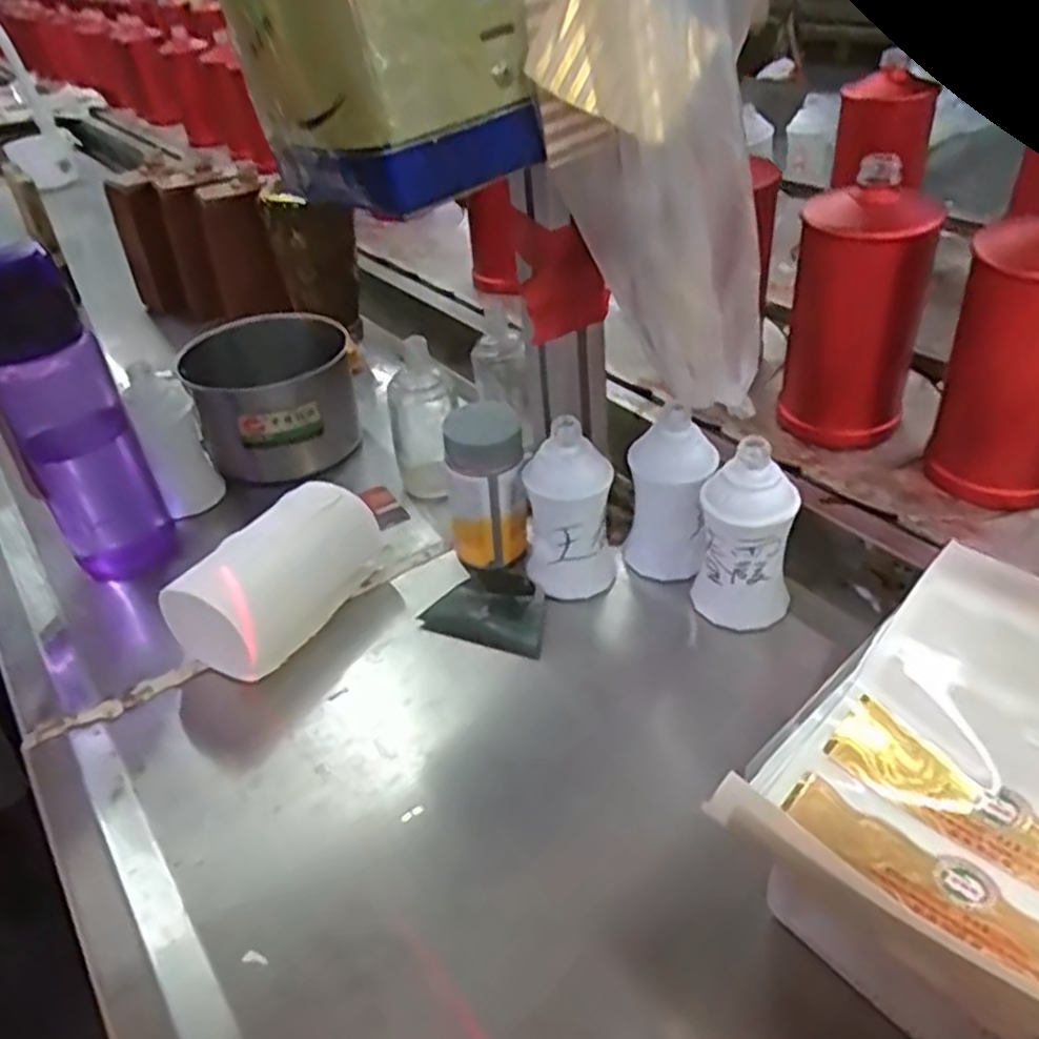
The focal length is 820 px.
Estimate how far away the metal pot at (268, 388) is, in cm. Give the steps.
Opposite edges: (178, 376), (352, 376)
Physical span ≈ 14.7 cm
Span in pixels = 352 - 178 = 174 px
Depth = focal length × physical span / span in pixels = 820 × 14.7 / 174 = 69.3 cm
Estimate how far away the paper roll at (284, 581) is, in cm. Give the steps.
Opposite edges: (186, 654), (369, 508)
Physical span ≈ 15.5 cm
Span in pixels = √((369 - 186)² + (654 - 508)²) = 234 px
Depth = focal length × physical span / span in pixels = 820 × 15.5 / 234 = 54.3 cm
